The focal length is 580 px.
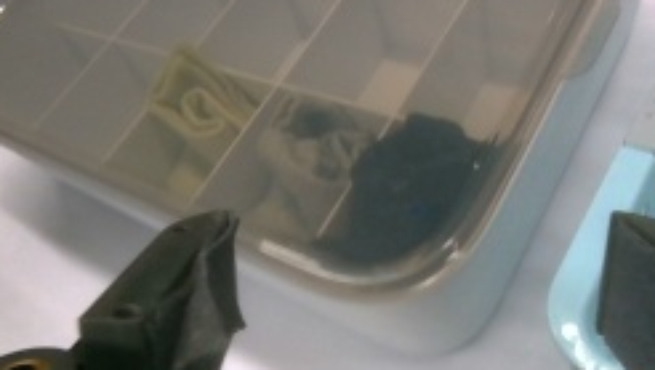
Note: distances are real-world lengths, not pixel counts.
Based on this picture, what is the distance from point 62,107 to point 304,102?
0.144 metres

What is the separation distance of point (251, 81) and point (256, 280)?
9.4cm

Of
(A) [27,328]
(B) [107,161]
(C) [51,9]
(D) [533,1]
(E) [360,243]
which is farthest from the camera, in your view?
(C) [51,9]

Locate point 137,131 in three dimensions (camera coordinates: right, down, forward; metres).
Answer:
(-0.090, -0.025, 0.282)

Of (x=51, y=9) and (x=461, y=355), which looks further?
(x=51, y=9)

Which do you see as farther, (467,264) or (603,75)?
(603,75)

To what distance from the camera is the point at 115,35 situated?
335mm

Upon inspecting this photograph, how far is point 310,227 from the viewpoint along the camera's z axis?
0.700 ft

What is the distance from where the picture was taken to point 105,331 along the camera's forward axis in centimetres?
6.7

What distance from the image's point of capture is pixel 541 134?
18.7 cm

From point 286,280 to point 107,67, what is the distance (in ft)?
0.653

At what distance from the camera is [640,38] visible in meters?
0.278

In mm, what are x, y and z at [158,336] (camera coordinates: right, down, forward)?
(-20, 18, 68)

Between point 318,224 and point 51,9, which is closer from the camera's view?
point 318,224

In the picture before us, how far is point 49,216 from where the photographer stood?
1.159 feet

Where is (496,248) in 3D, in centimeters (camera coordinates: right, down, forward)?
(5.8, 2.2, 19.5)

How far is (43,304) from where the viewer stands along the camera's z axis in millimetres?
319

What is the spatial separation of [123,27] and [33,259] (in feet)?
0.466

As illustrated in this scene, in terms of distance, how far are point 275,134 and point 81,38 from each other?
158 millimetres

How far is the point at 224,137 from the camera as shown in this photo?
26.3 centimetres

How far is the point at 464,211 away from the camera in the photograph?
0.566 ft

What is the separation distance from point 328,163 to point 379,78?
10.9cm

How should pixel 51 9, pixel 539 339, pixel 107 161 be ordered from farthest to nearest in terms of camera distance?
1. pixel 51 9
2. pixel 107 161
3. pixel 539 339
